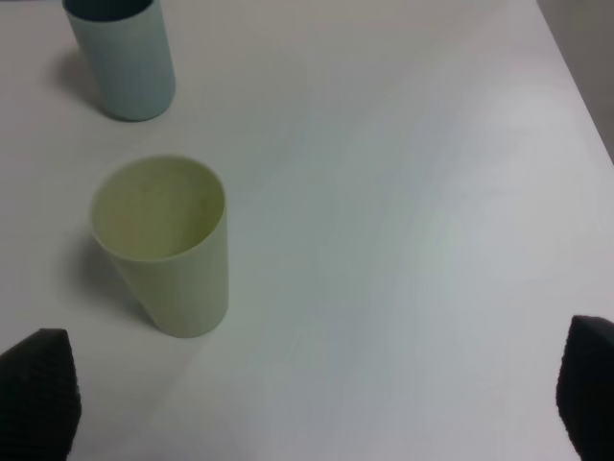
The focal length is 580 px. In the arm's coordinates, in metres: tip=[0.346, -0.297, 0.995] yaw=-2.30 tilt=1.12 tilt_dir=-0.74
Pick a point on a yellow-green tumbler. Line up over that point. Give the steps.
Yellow-green tumbler: pixel (169, 245)
Spot straight below the gripper: below the image
Error right in the image ≈ -0.084 m
Error up in the image ≈ 0.195 m
Image right, in the arm's axes = (cos(yaw), sin(yaw)) = (cos(-2.30), sin(-2.30)) = (-0.666, -0.746)
Image up, in the arm's axes = (-sin(yaw), cos(yaw)) = (0.746, -0.666)
Move = error right × image right + error up × image up = -0.084 × (-0.666, -0.746) + 0.195 × (0.746, -0.666) = (0.201, -0.067) m
New position = tip + move = (0.346, -0.297) + (0.201, -0.067) = (0.547, -0.364) m
Distance to move = √(0.201² + (-0.067)²) = 0.212 m
Lined up to begin with (within 0.02 m)? 0.212 ≥ 0.02, so no
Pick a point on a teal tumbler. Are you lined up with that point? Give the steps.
Teal tumbler: pixel (123, 57)
Spot straight below the gripper: below the image
Error right in the image ≈ -0.132 m
Error up in the image ≈ 0.341 m
Image right, in the arm's axes = (cos(yaw), sin(yaw)) = (cos(-2.30), sin(-2.30)) = (-0.666, -0.746)
Image up, in the arm's axes = (-sin(yaw), cos(yaw)) = (0.746, -0.666)
Move = error right × image right + error up × image up = -0.132 × (-0.666, -0.746) + 0.341 × (0.746, -0.666) = (0.342, -0.129) m
New position = tip + move = (0.346, -0.297) + (0.342, -0.129) = (0.688, -0.426) m
Distance to move = √(0.342² + (-0.129)²) = 0.366 m
Lined up (within 0.02 m)? 0.366 ≥ 0.02, so no
